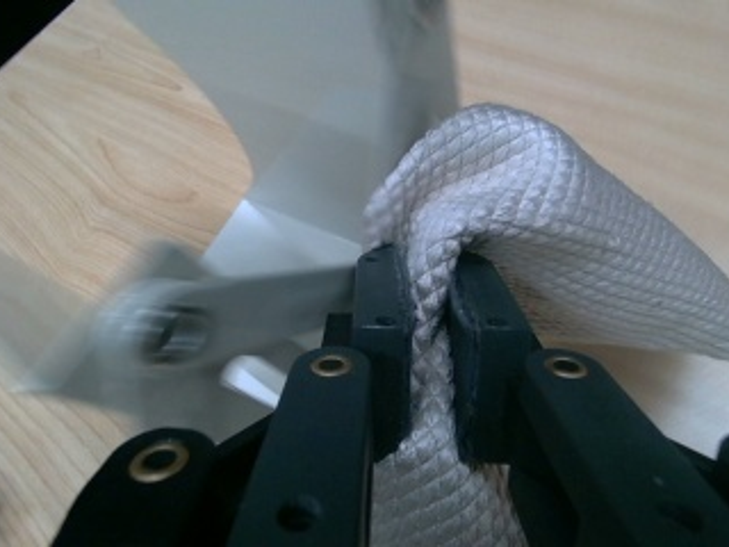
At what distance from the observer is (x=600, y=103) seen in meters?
0.239

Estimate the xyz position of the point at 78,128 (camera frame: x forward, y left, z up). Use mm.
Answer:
(333, 190, 96)

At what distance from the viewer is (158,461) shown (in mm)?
61

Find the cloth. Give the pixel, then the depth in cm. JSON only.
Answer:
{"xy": [579, 240], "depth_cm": 10.0}

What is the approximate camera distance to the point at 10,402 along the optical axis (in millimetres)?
249

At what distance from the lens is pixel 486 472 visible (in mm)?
82

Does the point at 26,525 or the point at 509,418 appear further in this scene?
the point at 26,525

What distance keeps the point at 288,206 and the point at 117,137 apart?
0.492 ft

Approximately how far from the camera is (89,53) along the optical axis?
0.371 meters

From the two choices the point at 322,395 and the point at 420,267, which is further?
the point at 420,267

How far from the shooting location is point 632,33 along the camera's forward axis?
25.4cm

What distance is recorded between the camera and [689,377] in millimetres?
177

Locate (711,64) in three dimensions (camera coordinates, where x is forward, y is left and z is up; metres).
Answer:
(0.233, -0.169, 0.101)

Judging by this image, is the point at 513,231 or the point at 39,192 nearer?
the point at 513,231

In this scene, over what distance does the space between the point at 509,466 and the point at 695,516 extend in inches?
1.41

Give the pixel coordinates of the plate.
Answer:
[285, 101]

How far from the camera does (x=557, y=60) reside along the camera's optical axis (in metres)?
0.258

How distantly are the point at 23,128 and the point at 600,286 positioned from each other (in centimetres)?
39.0

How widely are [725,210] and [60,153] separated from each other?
0.374 meters
